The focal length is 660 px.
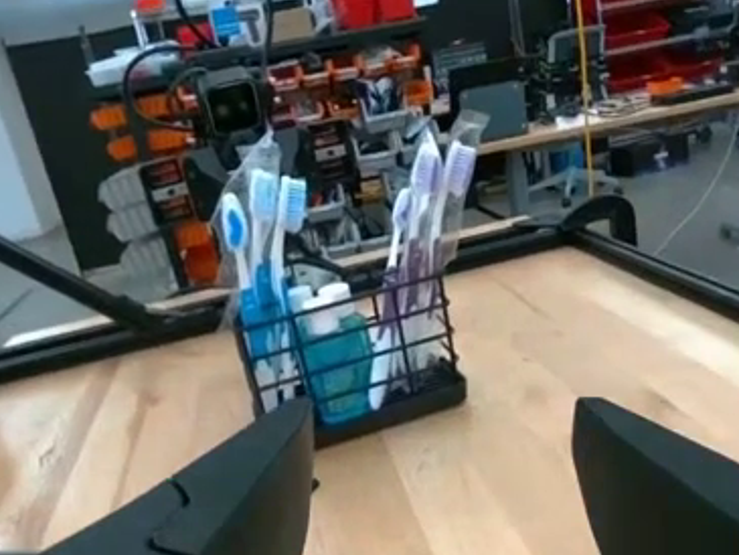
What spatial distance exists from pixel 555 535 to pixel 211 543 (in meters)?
0.314

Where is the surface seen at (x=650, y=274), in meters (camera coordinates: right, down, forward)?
(0.278, -0.002, 0.638)

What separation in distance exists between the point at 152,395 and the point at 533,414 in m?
0.352

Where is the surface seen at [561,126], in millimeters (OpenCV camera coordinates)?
(721, -560, 2452)

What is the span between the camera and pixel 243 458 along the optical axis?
0.258 feet

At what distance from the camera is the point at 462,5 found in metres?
4.799

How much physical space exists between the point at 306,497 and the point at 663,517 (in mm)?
49

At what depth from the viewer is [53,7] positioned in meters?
4.430

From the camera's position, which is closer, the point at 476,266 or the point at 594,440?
the point at 594,440

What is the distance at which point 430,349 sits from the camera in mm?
474

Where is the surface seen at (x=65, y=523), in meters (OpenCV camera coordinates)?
(-0.203, 0.165, 0.430)

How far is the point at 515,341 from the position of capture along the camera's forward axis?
568mm

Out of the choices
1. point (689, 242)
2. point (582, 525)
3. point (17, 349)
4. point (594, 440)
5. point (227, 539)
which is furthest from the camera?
point (689, 242)

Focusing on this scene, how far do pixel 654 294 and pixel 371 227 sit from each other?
1993mm

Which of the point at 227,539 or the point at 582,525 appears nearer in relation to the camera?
the point at 227,539

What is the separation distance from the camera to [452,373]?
48.3 cm

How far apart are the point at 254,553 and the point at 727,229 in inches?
144.75

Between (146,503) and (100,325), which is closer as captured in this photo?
(146,503)

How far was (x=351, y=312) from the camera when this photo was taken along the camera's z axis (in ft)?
1.481

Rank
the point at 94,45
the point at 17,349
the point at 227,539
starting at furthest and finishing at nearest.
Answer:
1. the point at 94,45
2. the point at 17,349
3. the point at 227,539

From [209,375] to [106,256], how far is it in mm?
3904

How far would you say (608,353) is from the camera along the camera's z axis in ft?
1.687

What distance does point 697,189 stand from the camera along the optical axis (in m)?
4.020
